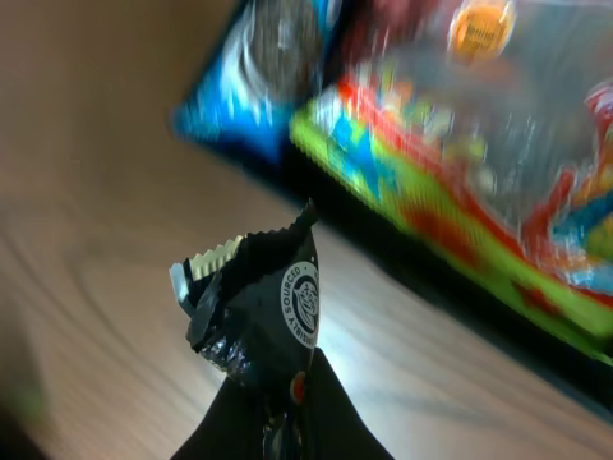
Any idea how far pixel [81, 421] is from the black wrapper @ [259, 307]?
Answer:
0.305 m
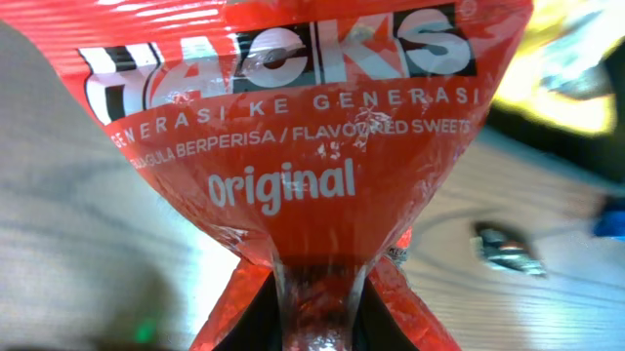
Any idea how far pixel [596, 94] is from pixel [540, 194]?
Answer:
0.104 m
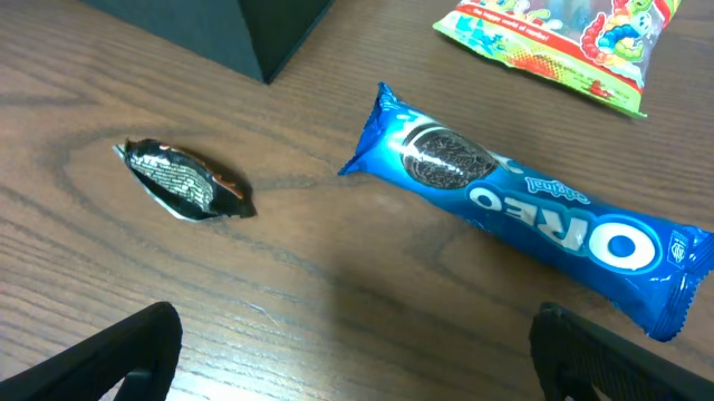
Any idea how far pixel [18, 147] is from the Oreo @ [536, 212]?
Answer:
0.307 m
